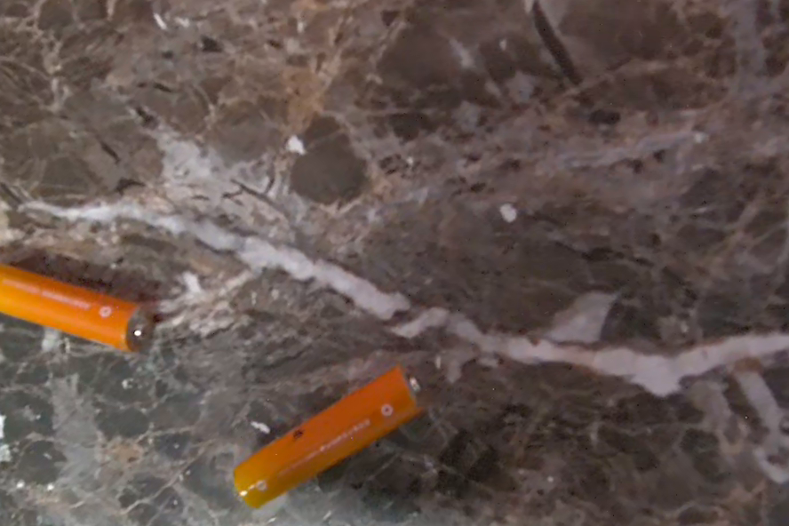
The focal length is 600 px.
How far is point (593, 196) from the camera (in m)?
0.115
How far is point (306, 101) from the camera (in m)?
0.125
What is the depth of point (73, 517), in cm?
14.7
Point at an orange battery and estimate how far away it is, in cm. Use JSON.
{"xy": [376, 410], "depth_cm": 11.8}
